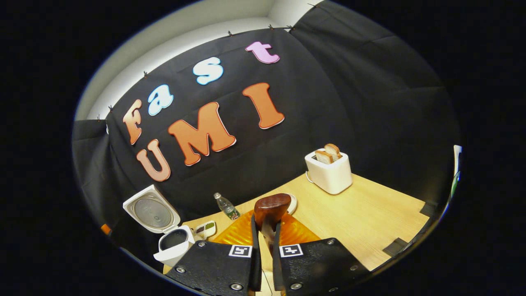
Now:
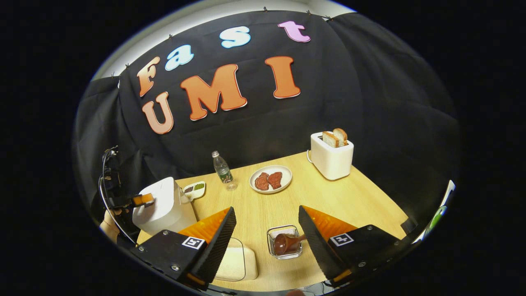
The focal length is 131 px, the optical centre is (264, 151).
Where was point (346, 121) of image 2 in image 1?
[335, 133]
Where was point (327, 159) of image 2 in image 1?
[326, 176]
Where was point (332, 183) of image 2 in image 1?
[337, 197]
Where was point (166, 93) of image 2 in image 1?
[156, 140]
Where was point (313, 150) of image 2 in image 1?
[311, 171]
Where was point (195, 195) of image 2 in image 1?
[208, 234]
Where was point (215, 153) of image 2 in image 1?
[217, 194]
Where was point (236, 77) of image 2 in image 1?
[220, 116]
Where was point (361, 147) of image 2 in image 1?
[357, 153]
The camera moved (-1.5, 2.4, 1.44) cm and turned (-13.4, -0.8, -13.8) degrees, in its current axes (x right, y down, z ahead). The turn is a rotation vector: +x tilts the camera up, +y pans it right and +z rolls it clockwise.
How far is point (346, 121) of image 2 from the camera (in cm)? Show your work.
Same point in image 1: (335, 133)
Lens distortion: too large to triangulate
Depth by eye ≈ 74.7 cm
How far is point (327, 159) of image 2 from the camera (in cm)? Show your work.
Same point in image 1: (326, 176)
Lens distortion: too large to triangulate
Depth by eye ≈ 44.2 cm
